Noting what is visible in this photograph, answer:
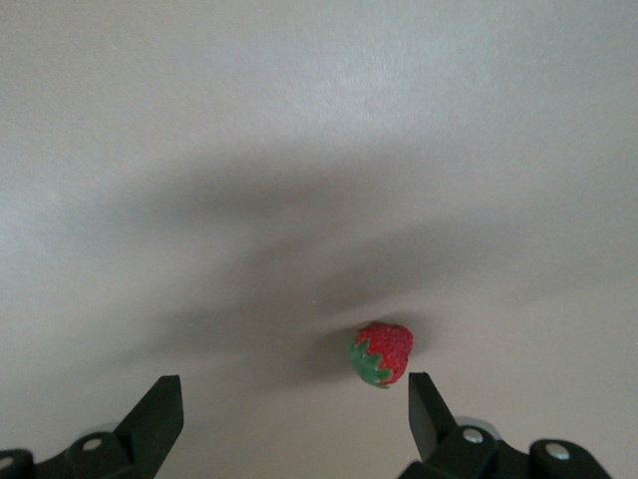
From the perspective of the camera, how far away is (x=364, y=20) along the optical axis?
0.176 m

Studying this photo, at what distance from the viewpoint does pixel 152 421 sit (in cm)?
12.3

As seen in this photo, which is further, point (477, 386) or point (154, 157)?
point (477, 386)

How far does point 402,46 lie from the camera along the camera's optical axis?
0.586 ft

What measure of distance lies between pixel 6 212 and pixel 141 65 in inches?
4.20

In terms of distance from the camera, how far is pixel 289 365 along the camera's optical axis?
224 mm

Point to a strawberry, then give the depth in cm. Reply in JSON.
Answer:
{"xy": [381, 353], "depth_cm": 19.6}

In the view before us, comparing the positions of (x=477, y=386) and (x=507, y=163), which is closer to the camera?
(x=507, y=163)

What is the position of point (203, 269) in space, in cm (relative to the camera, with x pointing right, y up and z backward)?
(-6.4, -1.6, -20.8)

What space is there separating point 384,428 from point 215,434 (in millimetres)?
103

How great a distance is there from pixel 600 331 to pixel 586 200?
0.078 metres

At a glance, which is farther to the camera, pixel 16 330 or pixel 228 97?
pixel 16 330

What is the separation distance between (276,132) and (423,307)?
122 mm

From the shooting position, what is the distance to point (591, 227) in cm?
20.0

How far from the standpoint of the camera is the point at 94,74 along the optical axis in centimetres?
18.4

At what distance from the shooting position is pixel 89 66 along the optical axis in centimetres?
18.3

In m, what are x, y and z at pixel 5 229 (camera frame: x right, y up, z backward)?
(-0.168, 0.006, -0.204)

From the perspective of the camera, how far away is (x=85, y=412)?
0.233m
